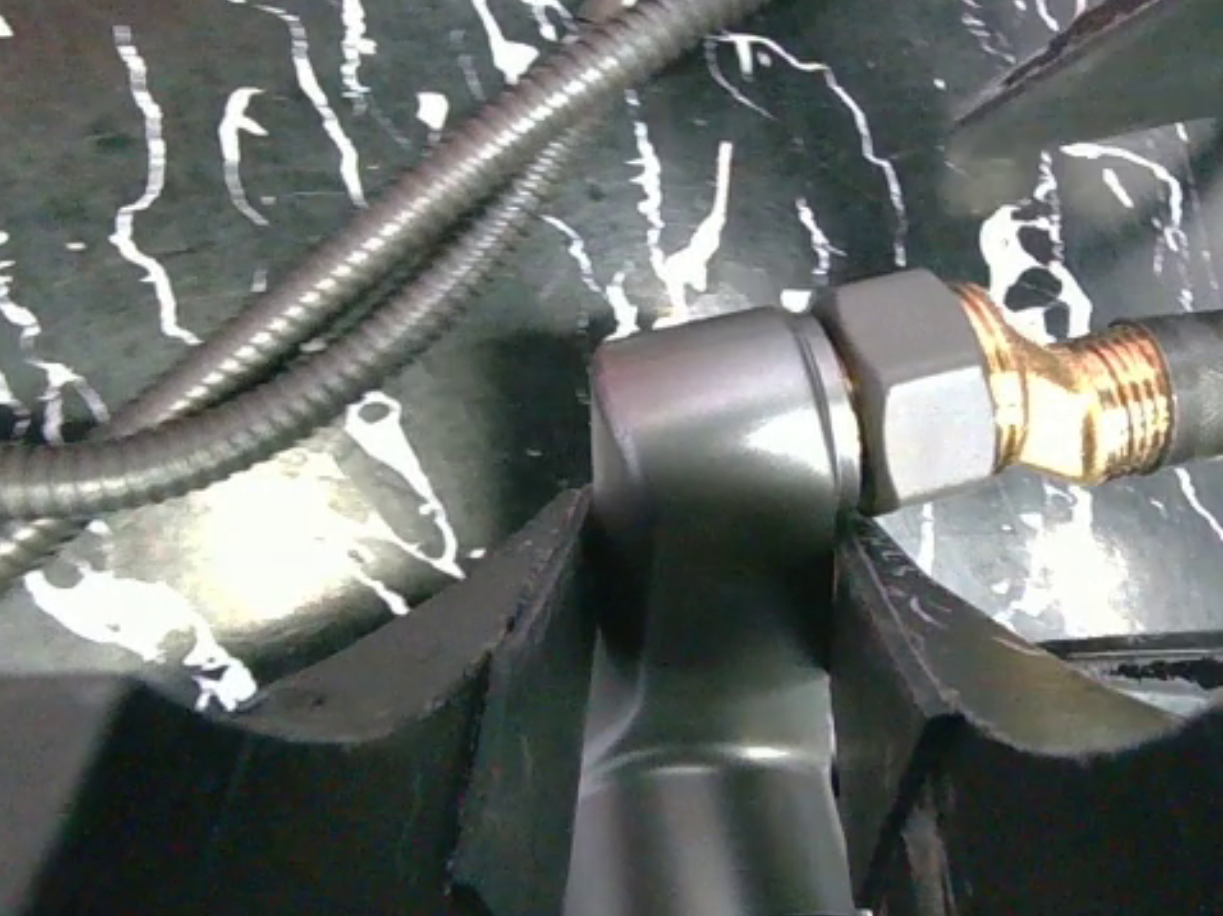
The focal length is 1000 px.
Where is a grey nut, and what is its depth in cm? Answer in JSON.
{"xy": [904, 333], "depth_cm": 11.5}
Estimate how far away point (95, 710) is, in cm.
3.3
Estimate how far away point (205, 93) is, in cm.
20.2
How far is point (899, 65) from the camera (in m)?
0.24
